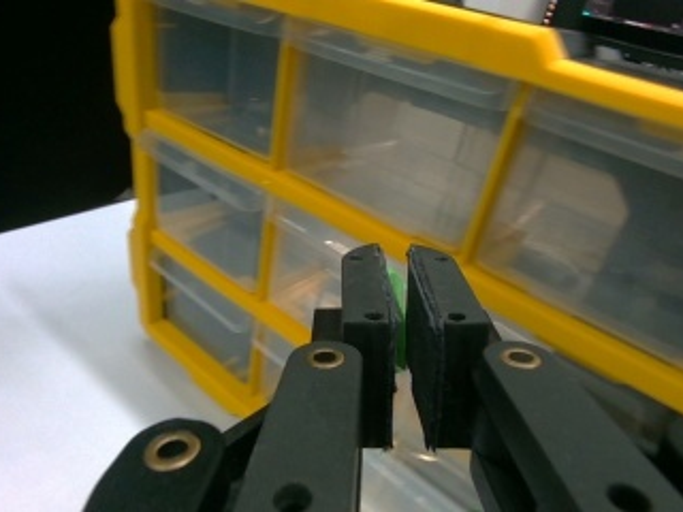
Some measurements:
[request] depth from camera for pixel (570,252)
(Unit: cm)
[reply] 18.3 centimeters.
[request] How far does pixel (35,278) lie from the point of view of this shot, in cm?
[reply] 47.7 centimeters.
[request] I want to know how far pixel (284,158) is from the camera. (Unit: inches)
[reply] 10.3 inches.
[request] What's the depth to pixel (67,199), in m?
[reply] 0.979 meters.
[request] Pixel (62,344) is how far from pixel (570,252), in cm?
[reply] 41.4 centimeters.
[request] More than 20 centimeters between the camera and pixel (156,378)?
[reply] Yep.
